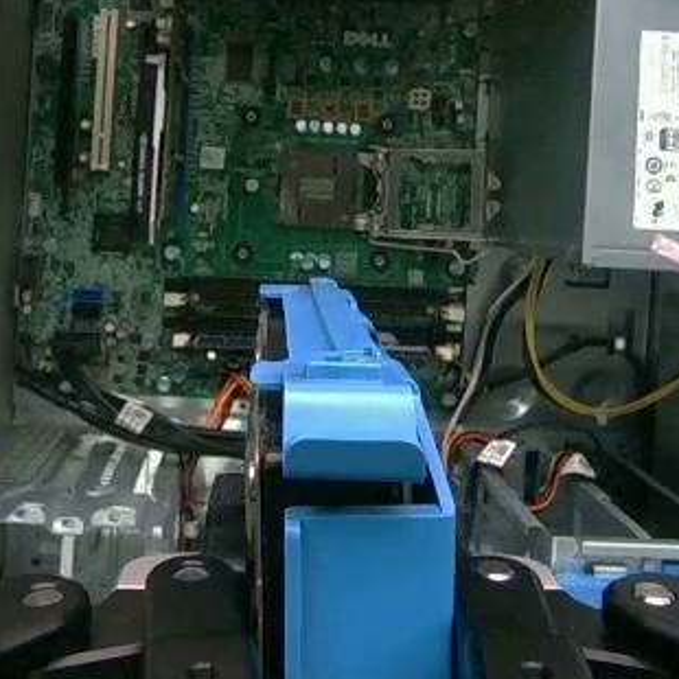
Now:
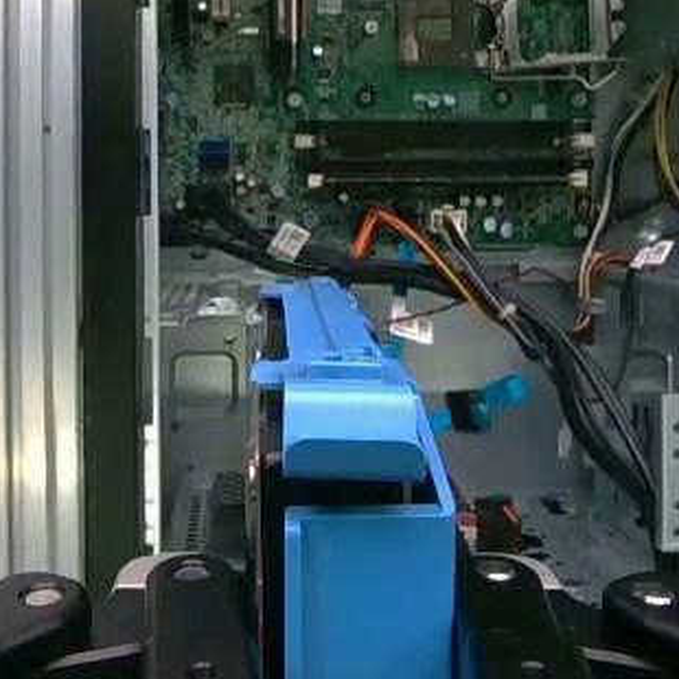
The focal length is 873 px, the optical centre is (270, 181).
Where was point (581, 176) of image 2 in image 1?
[449, 349]
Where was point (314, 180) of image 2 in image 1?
[180, 340]
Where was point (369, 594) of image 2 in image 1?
moved
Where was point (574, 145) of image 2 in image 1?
[445, 317]
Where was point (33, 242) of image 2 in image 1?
out of view
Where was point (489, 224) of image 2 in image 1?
hidden
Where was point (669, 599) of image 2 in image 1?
on the gripper
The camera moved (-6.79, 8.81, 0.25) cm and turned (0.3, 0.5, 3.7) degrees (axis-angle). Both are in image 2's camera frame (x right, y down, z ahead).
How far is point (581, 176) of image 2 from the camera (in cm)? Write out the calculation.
Match in image 1: (449, 349)
Lens distortion: small
Without the rotation = (449, 349) rotated by (-0.3, -0.5, -3.7) degrees = (452, 342)
Disparity in y = 342 - 176 = 166 px
Pixels from centre = 342 - 181 = 161 px
Depth = (focal length · move down - pixels from centre · move ahead) / disparity = (873 · 8.81 - 161 · 0.25) / 166 = (7691.13 - 40.25) / 166 = 7650.88 / 166 = 46.1 cm
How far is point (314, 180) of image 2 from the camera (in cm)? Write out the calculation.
Match in image 1: (180, 340)
Lens distortion: small
Without the rotation = (180, 340) rotated by (-0.3, -0.5, -3.7) degrees = (183, 351)
Disparity in y = 351 - 180 = 171 px
Pixels from centre = 351 - 181 = 170 px
Depth = (focal length · move down - pixels from centre · move ahead) / disparity = (873 · 8.81 - 170 · 0.25) / 171 = (7691.13 - 42.5) / 171 = 7648.63 / 171 = 44.7 cm
